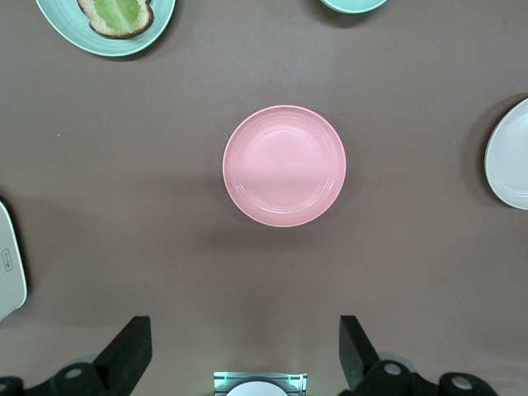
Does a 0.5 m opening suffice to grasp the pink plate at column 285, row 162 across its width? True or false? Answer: true
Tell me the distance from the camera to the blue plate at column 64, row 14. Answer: 0.454 m
